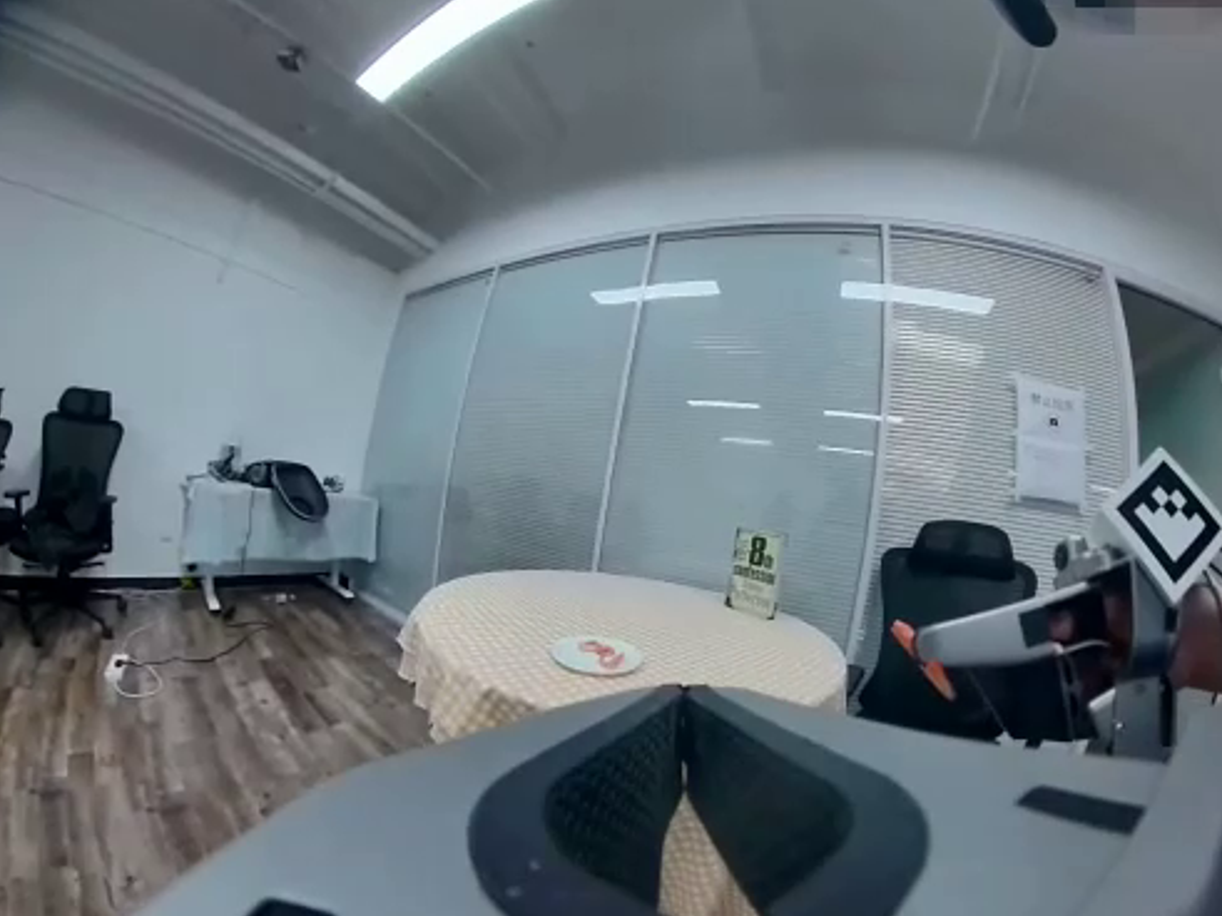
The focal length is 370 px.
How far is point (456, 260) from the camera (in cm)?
223.0
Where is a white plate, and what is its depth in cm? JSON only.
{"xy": [583, 655], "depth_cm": 59.1}
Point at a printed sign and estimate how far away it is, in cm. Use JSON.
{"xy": [755, 563], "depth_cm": 108.0}
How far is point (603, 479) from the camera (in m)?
1.665
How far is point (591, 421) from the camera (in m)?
1.712
